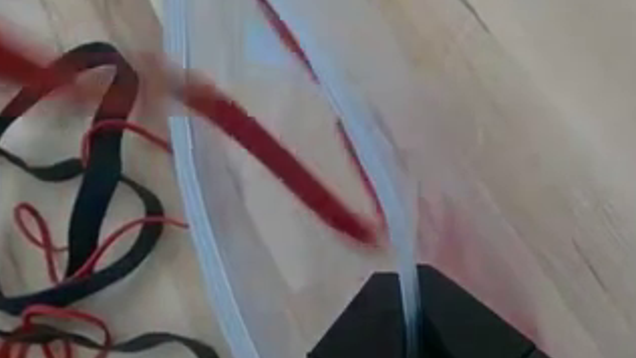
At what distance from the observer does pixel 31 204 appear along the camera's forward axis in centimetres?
33.5

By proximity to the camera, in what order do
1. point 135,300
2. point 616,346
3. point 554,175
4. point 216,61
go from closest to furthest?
1. point 616,346
2. point 554,175
3. point 135,300
4. point 216,61

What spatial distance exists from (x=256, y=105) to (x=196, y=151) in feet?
0.12

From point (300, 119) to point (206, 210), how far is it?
0.06 m

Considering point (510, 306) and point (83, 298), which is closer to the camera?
point (510, 306)

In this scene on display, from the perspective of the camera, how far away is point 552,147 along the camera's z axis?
0.24 m

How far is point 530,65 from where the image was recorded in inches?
10.06

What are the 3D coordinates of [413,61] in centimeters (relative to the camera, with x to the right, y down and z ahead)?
(4.1, -5.0, 27.6)

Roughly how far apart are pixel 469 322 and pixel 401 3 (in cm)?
23.0

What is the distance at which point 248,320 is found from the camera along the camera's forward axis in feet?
0.87

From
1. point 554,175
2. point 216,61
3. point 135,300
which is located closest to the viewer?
point 554,175

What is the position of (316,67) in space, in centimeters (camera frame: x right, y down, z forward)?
(0.0, -4.9, 29.3)

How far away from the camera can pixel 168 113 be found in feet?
1.05

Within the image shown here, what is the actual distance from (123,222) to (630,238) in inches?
8.42

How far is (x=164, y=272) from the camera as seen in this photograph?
11.38 inches

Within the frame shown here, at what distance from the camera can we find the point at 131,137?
32.3cm

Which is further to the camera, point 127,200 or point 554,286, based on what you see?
point 127,200

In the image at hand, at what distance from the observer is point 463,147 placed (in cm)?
25.4

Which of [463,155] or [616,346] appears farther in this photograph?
[463,155]

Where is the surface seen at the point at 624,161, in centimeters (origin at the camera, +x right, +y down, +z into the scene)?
(10.9, -0.6, 22.9)

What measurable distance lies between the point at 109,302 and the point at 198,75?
0.372 ft

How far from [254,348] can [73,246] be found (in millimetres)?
102

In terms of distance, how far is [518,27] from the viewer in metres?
0.26
